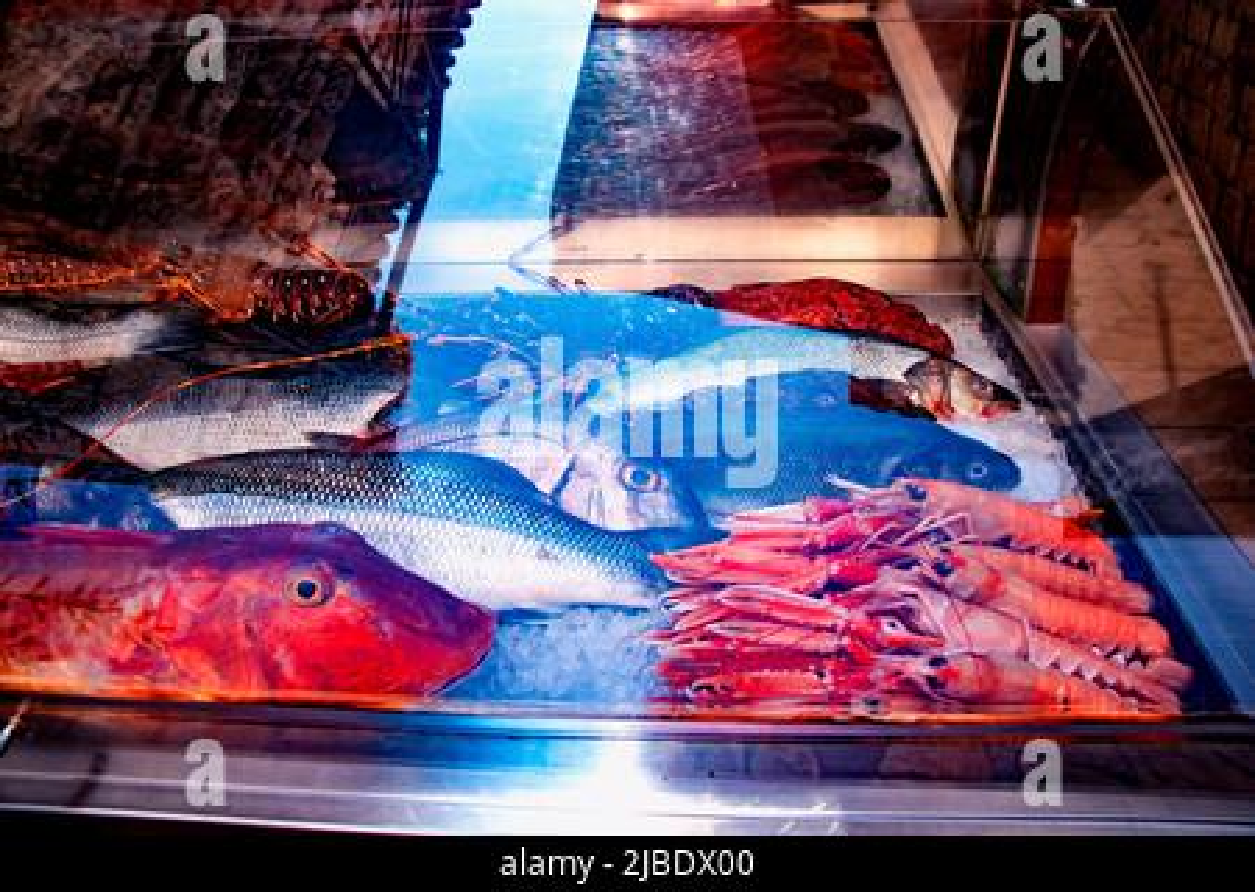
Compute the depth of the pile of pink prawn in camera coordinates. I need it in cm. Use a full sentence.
Looking through the camera, the pile of pink prawn is about 84.0 cm away.
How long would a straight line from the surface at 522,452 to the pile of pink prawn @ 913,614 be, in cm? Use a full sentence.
The straight-line distance between the surface at 522,452 and the pile of pink prawn @ 913,614 is 24.1 cm.
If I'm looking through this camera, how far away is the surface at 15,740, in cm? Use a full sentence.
The distance from the camera to the surface at 15,740 is 79.5 cm.
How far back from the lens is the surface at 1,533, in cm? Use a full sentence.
The distance between the lens and the surface at 1,533 is 86.2 cm.
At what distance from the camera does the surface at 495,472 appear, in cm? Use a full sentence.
From where the picture was taken, the surface at 495,472 is about 90.7 cm away.
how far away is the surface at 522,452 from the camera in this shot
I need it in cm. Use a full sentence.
The surface at 522,452 appears at a camera distance of 92.9 cm.
